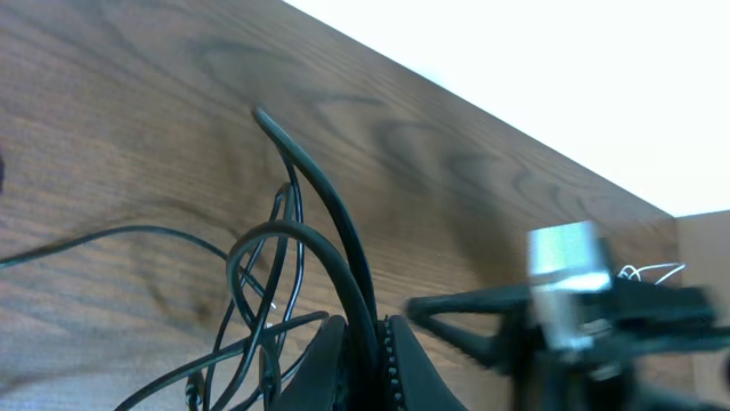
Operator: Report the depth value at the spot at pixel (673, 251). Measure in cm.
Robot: I'd estimate 79.6 cm.
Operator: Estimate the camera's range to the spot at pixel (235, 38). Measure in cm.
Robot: Maybe 36.0 cm.
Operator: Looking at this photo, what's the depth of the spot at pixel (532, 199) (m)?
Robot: It's about 0.563 m away.
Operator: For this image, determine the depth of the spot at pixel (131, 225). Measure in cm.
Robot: Somewhere near 28.6 cm.
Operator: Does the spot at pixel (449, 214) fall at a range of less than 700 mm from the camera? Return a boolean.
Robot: True
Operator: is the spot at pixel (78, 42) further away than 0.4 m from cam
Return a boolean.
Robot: False
